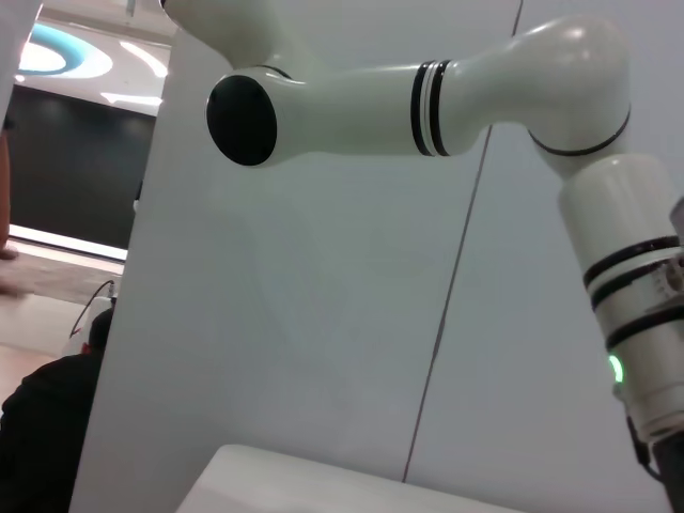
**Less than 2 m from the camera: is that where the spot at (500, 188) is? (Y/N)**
Y

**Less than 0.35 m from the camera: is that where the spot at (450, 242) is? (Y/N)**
N

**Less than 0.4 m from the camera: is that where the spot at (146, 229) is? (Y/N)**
N

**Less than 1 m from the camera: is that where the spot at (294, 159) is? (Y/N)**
Y

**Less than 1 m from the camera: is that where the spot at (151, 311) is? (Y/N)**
Y

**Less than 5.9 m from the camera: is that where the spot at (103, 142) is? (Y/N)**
Y

